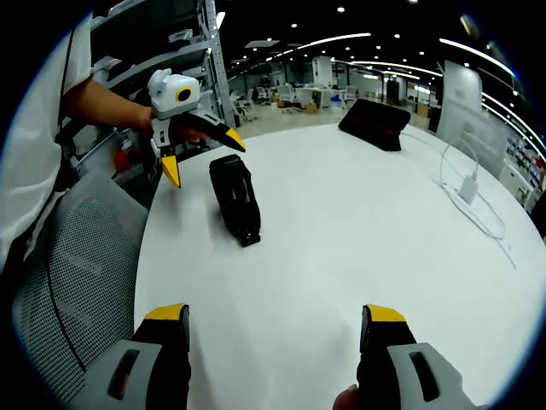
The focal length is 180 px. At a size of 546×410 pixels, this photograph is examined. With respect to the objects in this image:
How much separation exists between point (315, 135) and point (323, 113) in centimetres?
376.8

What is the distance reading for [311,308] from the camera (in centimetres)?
14.3

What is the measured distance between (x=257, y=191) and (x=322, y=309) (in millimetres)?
191

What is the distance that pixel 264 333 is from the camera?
0.131 metres

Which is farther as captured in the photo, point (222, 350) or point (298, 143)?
point (298, 143)

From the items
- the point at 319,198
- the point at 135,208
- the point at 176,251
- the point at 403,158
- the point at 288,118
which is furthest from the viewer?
the point at 288,118

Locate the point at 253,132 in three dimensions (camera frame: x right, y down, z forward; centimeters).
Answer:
(-35.9, -139.3, 271.5)

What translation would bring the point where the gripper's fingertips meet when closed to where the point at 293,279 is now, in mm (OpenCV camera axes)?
(13, -3, 41)

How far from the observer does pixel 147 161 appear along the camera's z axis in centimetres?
88.0

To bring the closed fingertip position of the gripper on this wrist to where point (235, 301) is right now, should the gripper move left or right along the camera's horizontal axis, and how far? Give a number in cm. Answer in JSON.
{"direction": "left", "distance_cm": 4.1}

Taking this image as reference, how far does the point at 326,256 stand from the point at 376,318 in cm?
10.8

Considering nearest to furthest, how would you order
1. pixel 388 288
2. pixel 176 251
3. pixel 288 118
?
pixel 388 288, pixel 176 251, pixel 288 118

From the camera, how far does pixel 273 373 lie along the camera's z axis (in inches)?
4.09

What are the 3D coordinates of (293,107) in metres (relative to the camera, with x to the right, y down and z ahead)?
(0.431, -2.628, 3.704)

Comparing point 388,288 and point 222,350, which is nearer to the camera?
point 222,350

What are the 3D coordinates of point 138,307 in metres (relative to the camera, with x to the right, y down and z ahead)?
(-0.158, 0.103, 0.145)

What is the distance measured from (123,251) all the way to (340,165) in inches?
16.13

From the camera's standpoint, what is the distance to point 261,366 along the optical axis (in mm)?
109

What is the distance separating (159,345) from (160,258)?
0.174m

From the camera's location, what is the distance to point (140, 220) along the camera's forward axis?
0.289 meters

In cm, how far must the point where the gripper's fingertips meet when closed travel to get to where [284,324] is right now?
3.1

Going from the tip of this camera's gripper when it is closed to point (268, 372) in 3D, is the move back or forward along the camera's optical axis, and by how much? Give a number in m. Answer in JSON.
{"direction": "back", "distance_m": 0.021}

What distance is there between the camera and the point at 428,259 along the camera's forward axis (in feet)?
0.507

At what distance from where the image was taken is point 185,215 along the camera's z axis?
250 mm

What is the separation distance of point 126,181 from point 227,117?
781 millimetres

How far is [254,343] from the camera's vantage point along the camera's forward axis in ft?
0.407

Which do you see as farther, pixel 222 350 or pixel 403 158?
pixel 403 158
